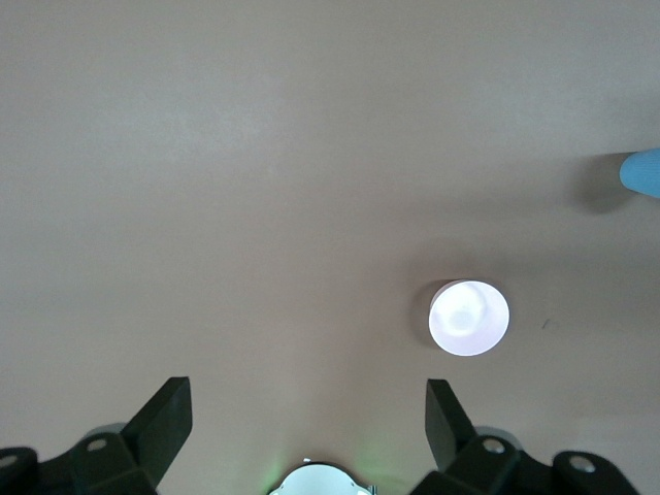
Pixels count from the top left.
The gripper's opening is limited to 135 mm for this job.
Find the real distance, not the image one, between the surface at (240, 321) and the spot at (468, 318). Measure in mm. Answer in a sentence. That's roughly 362 millimetres.
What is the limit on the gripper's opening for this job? The gripper's opening is limited to 135 mm.
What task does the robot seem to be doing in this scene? Possibly picking up tabletop objects
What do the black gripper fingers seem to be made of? They seem to be made of hard black plastic or coated metal, with metal screws.
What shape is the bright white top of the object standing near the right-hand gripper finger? Round, like a circle
